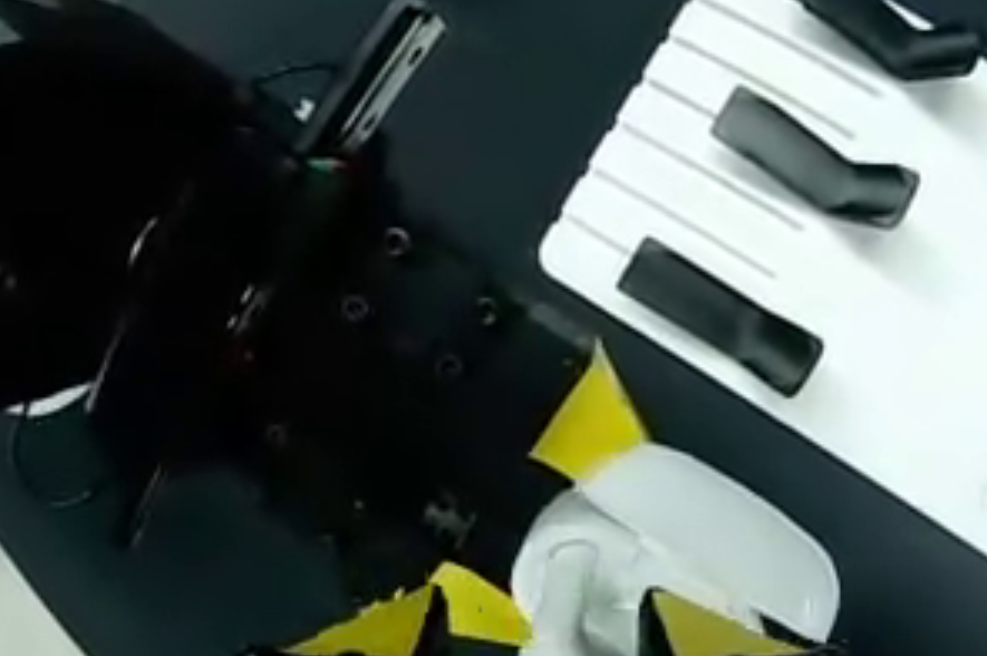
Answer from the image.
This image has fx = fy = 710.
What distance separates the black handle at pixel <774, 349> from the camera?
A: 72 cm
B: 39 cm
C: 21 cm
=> C
